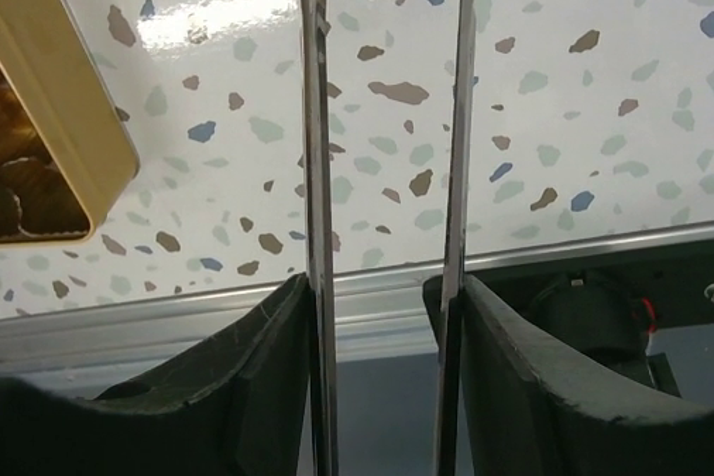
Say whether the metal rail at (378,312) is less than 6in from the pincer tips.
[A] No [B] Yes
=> A
